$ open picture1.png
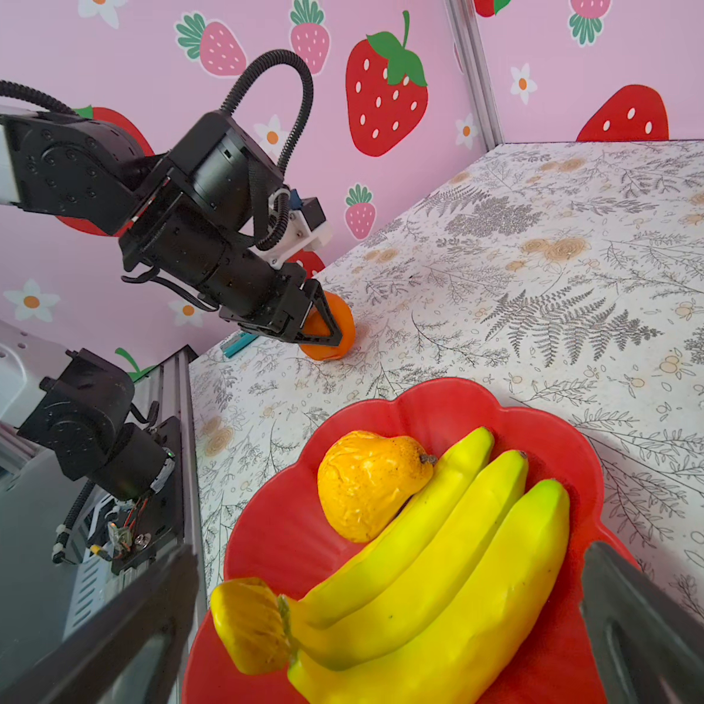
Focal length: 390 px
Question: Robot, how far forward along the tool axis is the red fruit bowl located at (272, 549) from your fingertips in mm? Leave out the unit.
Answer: 127

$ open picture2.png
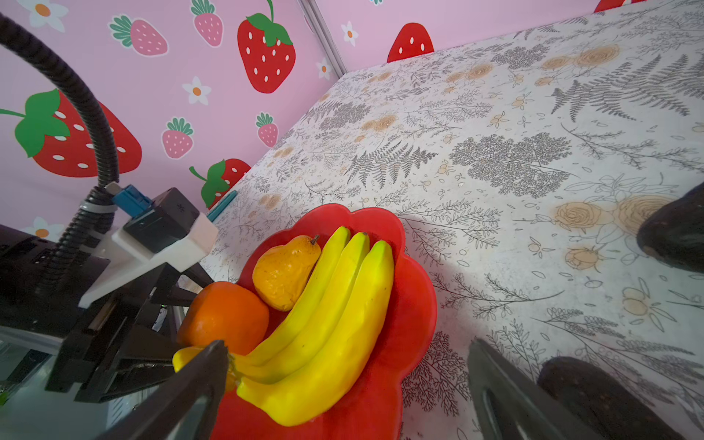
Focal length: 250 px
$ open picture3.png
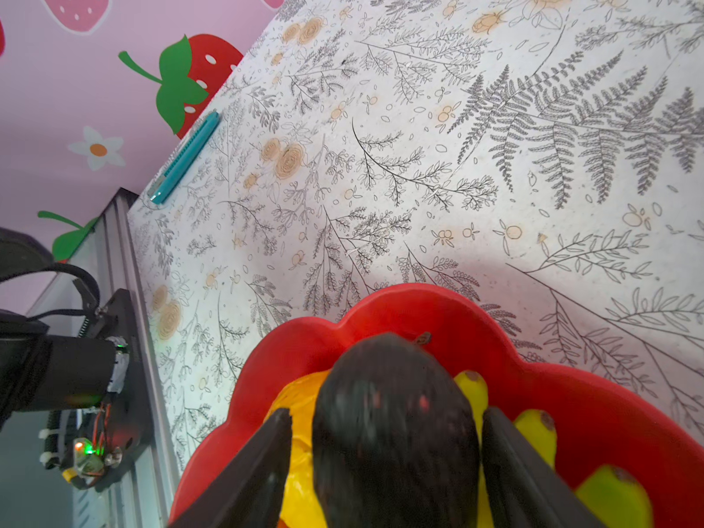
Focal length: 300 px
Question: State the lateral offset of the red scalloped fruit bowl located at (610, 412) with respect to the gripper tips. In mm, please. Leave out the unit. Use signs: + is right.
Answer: 73

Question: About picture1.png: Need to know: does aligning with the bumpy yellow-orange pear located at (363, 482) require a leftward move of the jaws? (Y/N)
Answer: Y

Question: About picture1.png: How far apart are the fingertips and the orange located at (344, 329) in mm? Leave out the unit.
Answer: 366

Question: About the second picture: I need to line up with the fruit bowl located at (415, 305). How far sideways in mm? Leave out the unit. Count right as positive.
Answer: 50

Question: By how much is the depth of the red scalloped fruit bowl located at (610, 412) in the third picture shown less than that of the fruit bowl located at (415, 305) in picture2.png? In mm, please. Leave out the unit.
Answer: 90

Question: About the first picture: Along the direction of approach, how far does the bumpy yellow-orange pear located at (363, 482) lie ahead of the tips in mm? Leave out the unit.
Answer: 125

